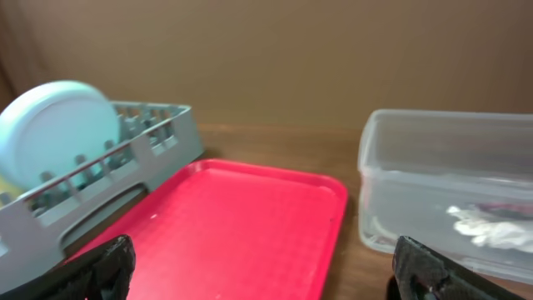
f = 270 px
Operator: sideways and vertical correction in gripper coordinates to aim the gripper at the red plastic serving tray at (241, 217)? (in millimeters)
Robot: You'd move 33 millimeters left and 179 millimeters down.
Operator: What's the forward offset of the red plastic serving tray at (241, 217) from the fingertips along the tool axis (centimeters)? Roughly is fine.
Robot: 24 centimeters.
